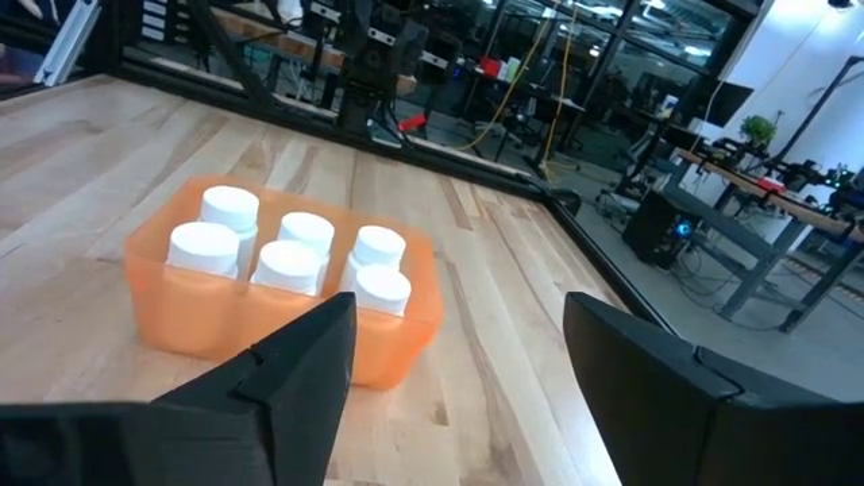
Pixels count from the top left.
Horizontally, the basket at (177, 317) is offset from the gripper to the left.
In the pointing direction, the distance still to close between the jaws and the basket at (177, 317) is 11.7 centimeters.
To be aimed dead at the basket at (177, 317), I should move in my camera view down.
